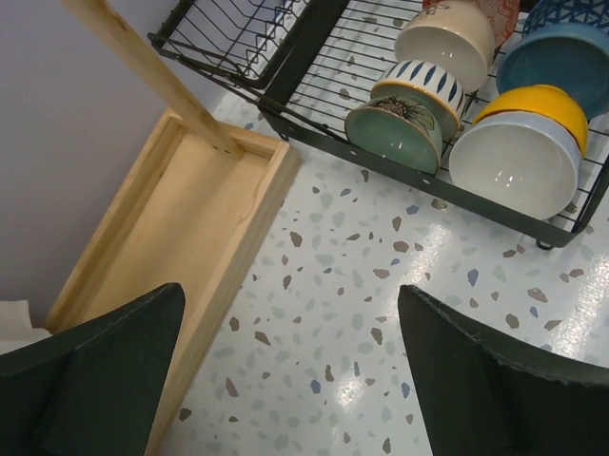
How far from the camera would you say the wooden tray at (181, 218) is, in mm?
565 mm
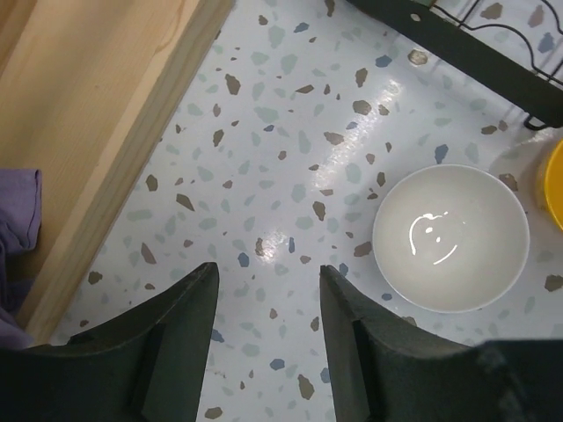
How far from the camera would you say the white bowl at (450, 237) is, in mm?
327 mm
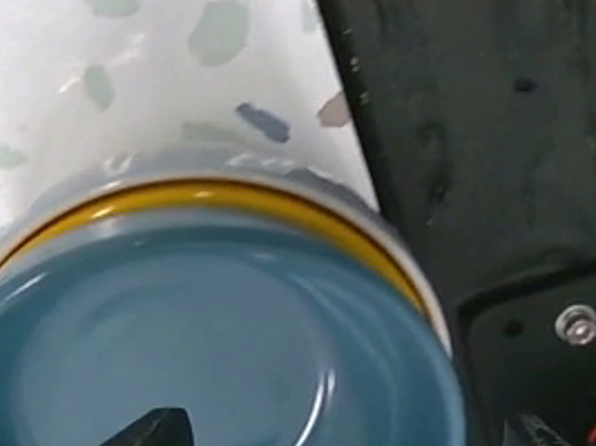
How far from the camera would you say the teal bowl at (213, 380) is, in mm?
223 mm
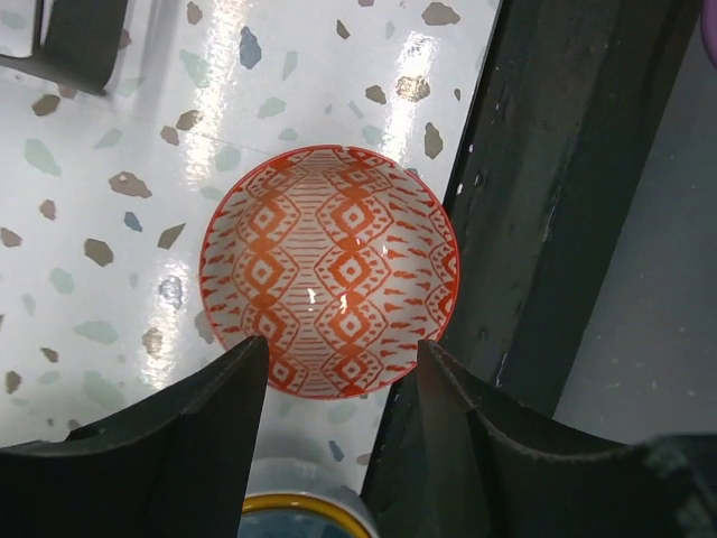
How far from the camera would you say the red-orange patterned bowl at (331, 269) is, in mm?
244 mm
